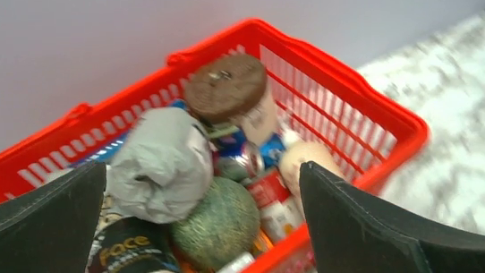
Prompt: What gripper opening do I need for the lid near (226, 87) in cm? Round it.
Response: 12 centimetres.

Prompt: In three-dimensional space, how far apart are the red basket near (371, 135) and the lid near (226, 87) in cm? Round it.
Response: 19 centimetres.

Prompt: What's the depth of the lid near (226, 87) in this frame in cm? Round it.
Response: 48 centimetres.

